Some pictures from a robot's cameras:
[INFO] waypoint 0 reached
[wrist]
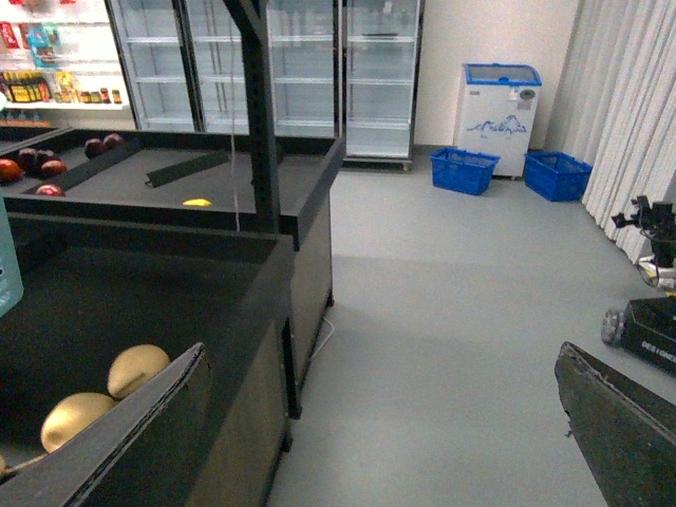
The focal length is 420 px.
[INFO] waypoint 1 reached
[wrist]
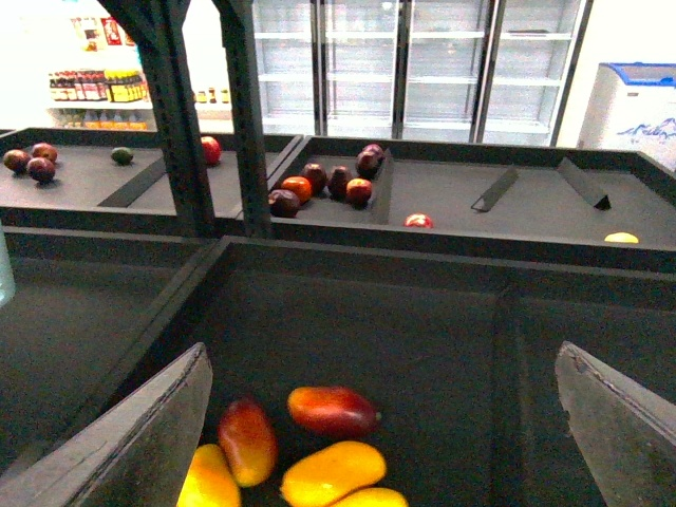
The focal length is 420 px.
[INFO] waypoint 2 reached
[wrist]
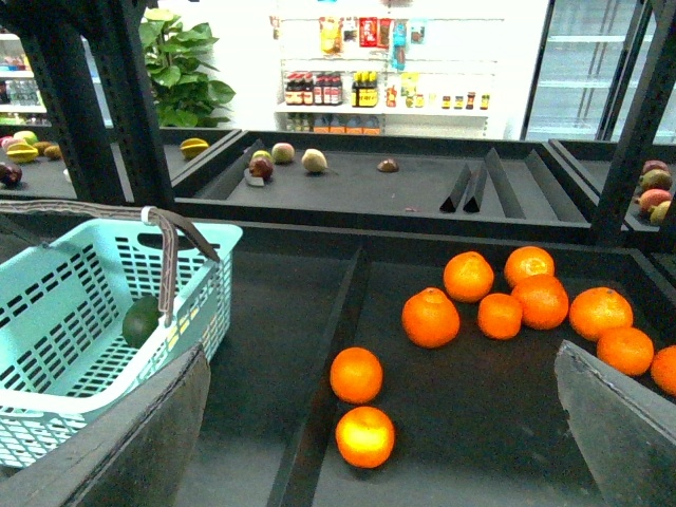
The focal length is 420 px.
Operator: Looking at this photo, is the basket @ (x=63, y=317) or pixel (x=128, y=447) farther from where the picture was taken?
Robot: The basket @ (x=63, y=317)
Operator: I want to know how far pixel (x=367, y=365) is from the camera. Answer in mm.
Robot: 603 mm
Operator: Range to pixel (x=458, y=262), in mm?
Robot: 821 mm
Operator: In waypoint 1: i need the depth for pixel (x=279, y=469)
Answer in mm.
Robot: 508 mm
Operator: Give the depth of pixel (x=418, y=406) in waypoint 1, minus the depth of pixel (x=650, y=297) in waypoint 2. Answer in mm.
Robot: -163 mm
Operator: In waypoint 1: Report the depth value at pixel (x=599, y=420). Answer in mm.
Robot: 83 mm
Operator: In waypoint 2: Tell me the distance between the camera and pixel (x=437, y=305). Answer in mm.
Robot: 696 mm
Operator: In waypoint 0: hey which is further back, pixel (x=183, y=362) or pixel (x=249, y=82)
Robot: Pixel (x=249, y=82)
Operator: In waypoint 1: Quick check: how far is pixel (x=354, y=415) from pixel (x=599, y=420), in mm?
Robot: 483 mm
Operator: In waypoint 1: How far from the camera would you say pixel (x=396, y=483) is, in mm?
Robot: 502 mm
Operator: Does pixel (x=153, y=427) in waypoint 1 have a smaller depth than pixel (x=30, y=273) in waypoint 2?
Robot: Yes
